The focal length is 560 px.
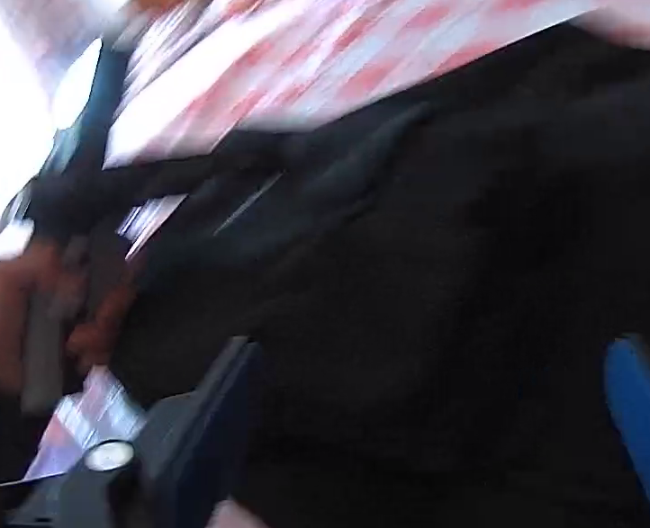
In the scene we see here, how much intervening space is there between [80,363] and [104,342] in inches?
0.77

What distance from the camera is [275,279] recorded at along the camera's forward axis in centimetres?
25.4

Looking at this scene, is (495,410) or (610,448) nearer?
(610,448)

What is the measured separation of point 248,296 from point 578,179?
15.7 cm

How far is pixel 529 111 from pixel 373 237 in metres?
0.102

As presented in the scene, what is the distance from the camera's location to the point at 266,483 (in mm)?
212

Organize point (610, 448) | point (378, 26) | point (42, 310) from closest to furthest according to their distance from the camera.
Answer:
point (610, 448) < point (42, 310) < point (378, 26)

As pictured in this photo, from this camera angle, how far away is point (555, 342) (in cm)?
17.6

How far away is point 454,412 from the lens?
0.594ft

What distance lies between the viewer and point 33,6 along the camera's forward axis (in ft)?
11.697

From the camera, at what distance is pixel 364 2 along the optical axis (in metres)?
0.681

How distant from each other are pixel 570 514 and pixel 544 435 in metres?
0.029

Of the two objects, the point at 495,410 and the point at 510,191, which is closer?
the point at 495,410

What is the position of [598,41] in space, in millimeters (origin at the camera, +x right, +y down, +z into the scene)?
(141, -117, 249)

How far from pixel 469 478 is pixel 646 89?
187 millimetres

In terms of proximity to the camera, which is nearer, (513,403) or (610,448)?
(610,448)

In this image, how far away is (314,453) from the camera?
0.206 m

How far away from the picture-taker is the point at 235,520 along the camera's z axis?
8.59 inches

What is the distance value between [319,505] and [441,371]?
0.221 feet

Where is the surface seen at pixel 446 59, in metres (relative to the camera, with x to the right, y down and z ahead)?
(0.092, -0.160, 0.406)

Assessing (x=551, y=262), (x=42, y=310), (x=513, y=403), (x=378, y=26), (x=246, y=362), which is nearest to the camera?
(x=246, y=362)

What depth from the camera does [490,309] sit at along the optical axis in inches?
7.86

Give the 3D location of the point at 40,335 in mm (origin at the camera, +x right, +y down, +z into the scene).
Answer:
(-158, 42, 276)
